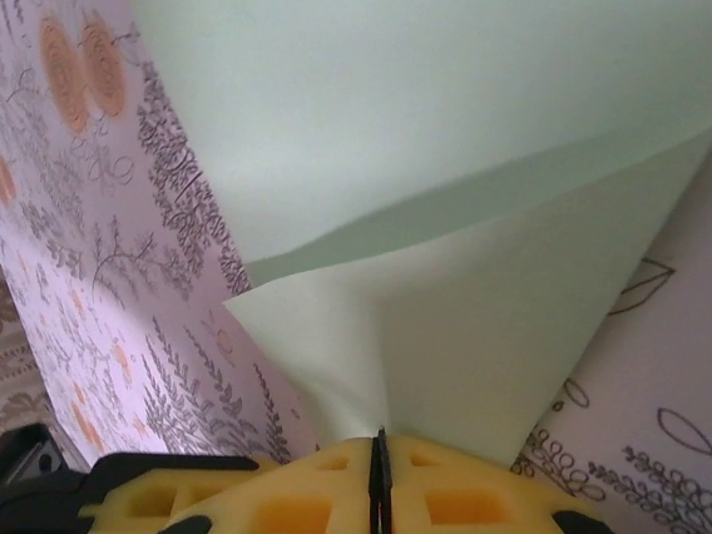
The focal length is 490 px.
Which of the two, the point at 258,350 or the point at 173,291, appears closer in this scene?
the point at 258,350

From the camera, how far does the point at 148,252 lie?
0.170 meters

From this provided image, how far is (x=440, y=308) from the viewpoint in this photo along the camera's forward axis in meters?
0.077

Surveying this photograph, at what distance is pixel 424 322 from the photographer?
8.0 cm

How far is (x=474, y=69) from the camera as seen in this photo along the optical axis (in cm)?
6.2

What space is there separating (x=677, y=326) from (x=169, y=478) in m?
0.114

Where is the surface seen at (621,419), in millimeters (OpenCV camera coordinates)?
(35, 20, 62)

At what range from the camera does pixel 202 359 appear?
165 mm

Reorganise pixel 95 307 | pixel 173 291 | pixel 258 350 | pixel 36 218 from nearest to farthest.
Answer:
pixel 258 350 → pixel 173 291 → pixel 95 307 → pixel 36 218

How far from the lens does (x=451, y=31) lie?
6.3 cm

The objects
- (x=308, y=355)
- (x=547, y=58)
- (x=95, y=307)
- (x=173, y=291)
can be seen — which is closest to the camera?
(x=547, y=58)

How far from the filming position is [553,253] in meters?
0.061

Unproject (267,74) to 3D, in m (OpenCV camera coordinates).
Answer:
(-0.015, -0.034, 0.087)

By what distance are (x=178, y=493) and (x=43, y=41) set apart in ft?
0.553

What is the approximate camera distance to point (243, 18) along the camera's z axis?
8.7 centimetres

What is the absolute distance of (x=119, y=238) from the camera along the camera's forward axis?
18.9cm

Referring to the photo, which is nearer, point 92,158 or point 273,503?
point 273,503

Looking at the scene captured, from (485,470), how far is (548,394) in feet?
0.051

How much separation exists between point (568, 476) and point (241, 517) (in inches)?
1.86

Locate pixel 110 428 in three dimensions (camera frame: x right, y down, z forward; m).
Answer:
(-0.163, 0.107, 0.328)

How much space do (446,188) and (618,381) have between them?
0.035 metres

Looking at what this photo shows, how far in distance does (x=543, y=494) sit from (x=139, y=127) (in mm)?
139

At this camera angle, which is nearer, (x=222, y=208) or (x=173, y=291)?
(x=222, y=208)
